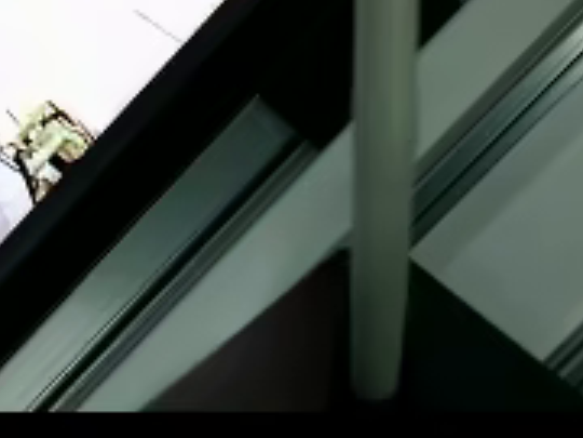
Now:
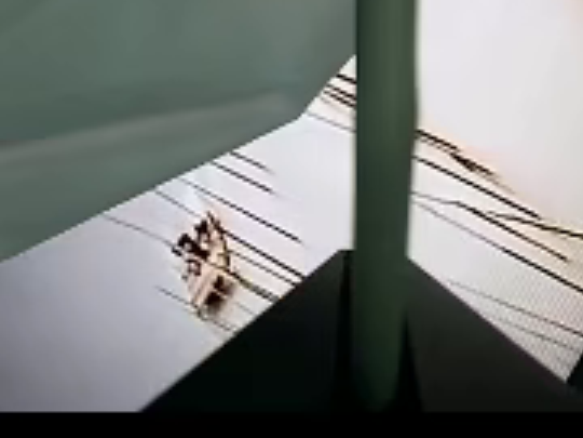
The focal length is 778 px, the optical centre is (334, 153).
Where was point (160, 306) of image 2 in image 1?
out of view
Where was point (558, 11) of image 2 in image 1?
out of view
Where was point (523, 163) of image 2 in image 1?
out of view
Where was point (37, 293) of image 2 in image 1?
out of view
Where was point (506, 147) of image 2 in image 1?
out of view
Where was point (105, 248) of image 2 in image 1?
out of view
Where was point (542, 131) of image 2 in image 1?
out of view
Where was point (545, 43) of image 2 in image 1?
out of view
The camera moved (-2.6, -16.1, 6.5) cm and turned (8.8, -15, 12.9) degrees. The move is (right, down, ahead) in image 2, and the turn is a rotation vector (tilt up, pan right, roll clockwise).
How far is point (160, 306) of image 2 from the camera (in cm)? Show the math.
Match in image 1: out of view, so can't triangulate
Estimated depth ≈ 31.6 cm
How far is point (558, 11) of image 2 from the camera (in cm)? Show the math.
Match in image 1: out of view, so can't triangulate
Estimated depth ≈ 28.7 cm
